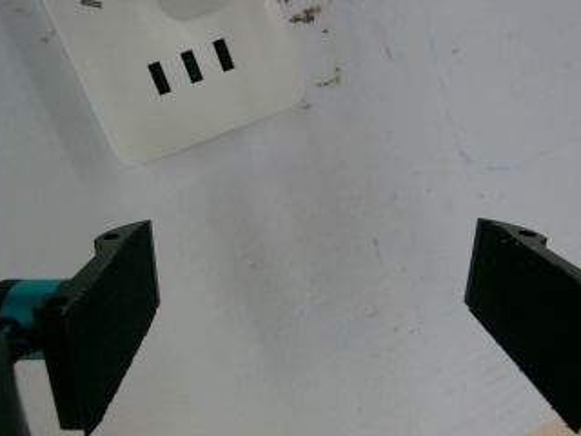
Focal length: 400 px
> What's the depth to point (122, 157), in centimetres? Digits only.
15.7
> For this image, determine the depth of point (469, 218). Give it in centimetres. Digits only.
23.5
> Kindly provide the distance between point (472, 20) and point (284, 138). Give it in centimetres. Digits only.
12.0
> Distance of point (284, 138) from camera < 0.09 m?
No
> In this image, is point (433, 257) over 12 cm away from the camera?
Yes
